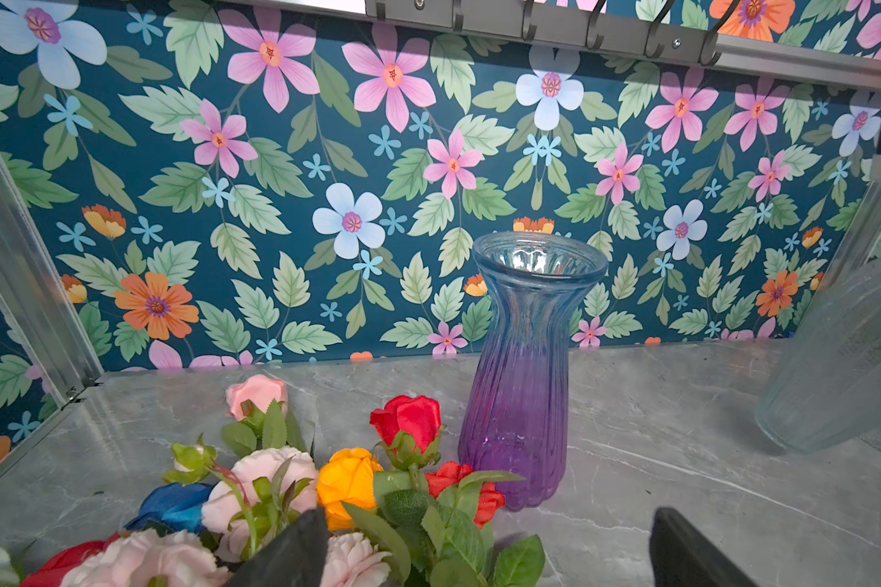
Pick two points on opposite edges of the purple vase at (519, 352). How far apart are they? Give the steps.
Real size ≈ 19.2 cm
Edge pixels: (495, 469), (545, 234)
Apparent size = √((545 − 495)² + (469 − 234)²) = 240 px
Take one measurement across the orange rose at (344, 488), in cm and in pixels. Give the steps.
Real size ≈ 4.3 cm
Edge pixels: (317, 484), (373, 493)
Apparent size = √((373 − 317)² + (493 − 484)²) = 57 px
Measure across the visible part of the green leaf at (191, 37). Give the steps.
Real size ≈ 5.8 cm
Edge pixels: (167, 49), (220, 25)
Apparent size = √((220 − 167)² + (49 − 25)²) = 58 px
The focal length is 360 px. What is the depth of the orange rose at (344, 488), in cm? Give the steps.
Depth = focal length × real size ÷ apparent size = 360 × 4.3 ÷ 57 = 27.2 cm
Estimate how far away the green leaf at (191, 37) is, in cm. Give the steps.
Depth = focal length × real size ÷ apparent size = 360 × 5.8 ÷ 58 = 36.0 cm
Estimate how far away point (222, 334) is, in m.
0.489
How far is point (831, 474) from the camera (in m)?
0.396
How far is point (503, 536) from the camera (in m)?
0.312
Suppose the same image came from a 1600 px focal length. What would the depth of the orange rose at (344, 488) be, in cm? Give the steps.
Depth = focal length × real size ÷ apparent size = 1600 × 4.3 ÷ 57 = 120.7 cm
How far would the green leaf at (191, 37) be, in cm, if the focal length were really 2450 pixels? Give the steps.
Depth = focal length × real size ÷ apparent size = 2450 × 5.8 ÷ 58 = 245.0 cm
